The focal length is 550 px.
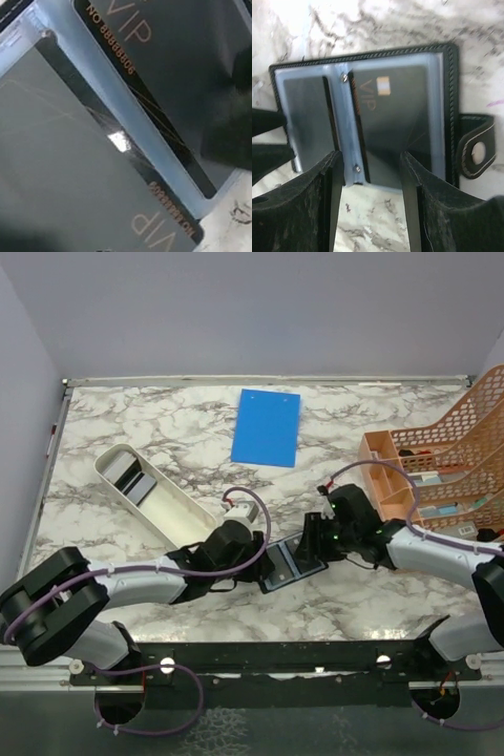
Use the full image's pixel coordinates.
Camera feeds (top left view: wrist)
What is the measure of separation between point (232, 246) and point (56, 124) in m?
0.10

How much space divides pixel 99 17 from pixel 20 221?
6.7 centimetres

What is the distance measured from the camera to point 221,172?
202 mm

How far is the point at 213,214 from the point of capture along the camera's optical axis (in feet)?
0.69

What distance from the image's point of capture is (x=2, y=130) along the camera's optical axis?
0.501ft

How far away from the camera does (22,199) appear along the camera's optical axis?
0.15 m

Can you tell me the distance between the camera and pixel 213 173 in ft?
0.66

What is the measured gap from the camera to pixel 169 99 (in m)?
0.19

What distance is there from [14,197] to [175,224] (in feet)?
0.19

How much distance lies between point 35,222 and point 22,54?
0.159ft

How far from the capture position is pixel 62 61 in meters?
0.17

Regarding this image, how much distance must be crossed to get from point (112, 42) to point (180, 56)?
0.03 meters

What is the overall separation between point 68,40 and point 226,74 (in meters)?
0.06

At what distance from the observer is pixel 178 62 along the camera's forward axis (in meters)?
0.19

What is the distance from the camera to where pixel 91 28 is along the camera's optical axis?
0.560 feet

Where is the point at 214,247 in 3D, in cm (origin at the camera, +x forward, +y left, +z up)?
(21.1, -3.4, -4.7)

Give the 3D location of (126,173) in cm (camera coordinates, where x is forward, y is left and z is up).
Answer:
(17.5, 0.0, -1.5)

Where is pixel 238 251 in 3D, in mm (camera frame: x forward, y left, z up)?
(218, -44, -50)
